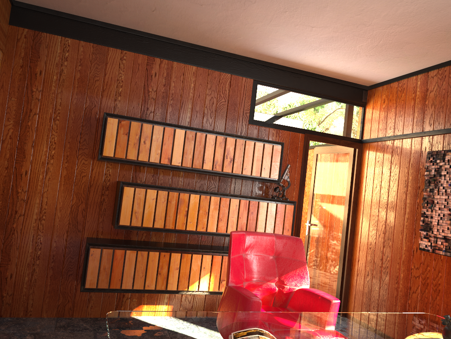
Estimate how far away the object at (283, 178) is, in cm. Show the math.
Endpoints: (288, 164), (282, 199)
Real span ≈ 35.1 cm
Span in the image = √((288 − 282)² + (199 − 164)²) = 36 px
Focal length ≈ 390 px
Depth = focal length × real span / span in the image = 390 × 35.1 / 36 = 380.2 cm
